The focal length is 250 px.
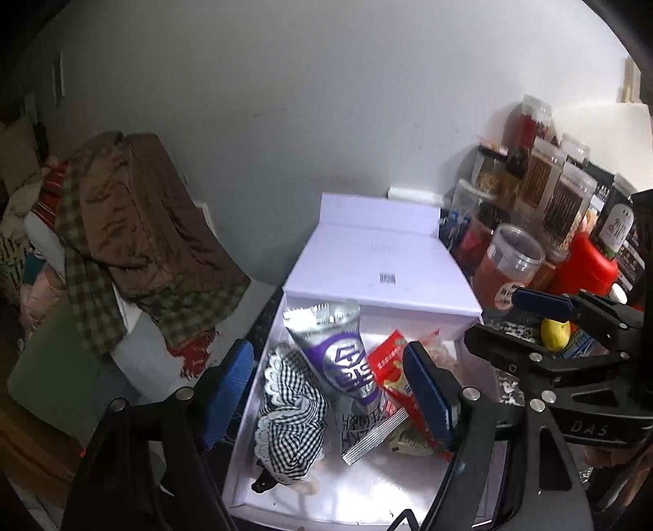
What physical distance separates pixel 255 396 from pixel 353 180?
0.459m

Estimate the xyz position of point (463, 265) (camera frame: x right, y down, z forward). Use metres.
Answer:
(0.233, -0.019, 0.377)

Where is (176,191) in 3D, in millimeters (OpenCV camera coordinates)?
(-428, -243, 595)

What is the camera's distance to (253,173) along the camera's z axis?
0.576m

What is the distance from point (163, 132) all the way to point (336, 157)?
0.562 metres

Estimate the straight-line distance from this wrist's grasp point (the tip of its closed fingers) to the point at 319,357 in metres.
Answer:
0.040

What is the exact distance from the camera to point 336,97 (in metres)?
0.393

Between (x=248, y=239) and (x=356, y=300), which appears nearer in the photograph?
(x=356, y=300)

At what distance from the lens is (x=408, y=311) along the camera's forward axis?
0.828 ft

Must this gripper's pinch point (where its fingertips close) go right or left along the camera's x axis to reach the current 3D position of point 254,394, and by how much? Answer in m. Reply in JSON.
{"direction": "left", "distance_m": 0.058}

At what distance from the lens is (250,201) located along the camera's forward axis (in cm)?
64.1

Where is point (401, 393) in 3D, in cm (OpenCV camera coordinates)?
(6.7, 10.3, 19.7)

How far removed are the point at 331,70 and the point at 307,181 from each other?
0.265m

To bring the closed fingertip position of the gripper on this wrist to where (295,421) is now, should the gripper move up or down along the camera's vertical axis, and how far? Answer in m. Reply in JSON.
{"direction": "down", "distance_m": 0.068}

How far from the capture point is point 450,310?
0.245 meters

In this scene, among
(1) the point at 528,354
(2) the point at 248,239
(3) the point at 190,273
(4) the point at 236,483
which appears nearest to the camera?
(1) the point at 528,354

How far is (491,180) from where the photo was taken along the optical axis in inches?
13.72

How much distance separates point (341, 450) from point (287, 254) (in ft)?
2.040

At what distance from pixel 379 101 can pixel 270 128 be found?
246 mm

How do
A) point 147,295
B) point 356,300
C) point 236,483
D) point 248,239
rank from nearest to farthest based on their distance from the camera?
point 236,483, point 356,300, point 147,295, point 248,239

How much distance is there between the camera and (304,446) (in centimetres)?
15.0

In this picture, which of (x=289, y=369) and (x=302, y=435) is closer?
(x=302, y=435)

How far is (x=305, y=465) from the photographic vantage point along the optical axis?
141mm

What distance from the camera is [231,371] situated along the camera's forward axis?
0.294ft

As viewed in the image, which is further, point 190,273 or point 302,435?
point 190,273

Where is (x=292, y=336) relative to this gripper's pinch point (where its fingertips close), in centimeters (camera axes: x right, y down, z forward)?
(-2.3, 0.8, 4.3)

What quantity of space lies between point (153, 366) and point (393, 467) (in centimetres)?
58.7
